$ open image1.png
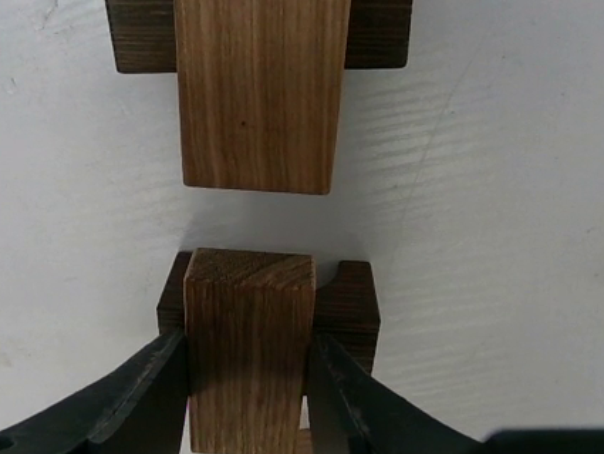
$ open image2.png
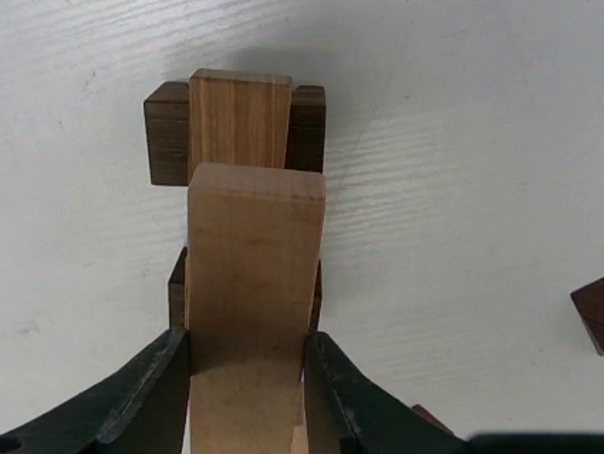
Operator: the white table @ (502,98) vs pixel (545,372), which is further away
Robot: pixel (545,372)
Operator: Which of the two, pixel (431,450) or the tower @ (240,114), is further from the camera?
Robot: tower @ (240,114)
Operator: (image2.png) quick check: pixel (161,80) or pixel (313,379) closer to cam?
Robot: pixel (313,379)
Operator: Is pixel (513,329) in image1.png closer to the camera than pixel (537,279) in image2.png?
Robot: Yes
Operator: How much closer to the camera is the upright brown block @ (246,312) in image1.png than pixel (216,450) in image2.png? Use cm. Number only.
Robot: 3.0
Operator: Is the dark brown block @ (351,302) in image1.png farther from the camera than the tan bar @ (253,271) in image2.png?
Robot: Yes
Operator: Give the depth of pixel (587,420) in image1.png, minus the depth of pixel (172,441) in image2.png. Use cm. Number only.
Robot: 8.6
